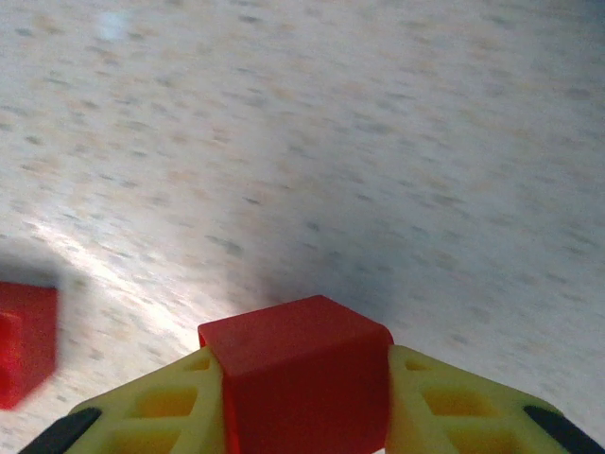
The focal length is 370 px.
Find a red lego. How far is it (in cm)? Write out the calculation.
Pixel: (28, 307)
Opposite edges: (28, 286), (28, 392)
Span in pixels = 392 - 286 = 106 px
Real span ≈ 3.2 cm
Distance = focal length × real span / span in pixels = 370 × 3.2 / 106 = 11.2 cm
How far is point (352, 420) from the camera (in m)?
0.08
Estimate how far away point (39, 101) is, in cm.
10.8
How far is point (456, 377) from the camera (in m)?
0.07
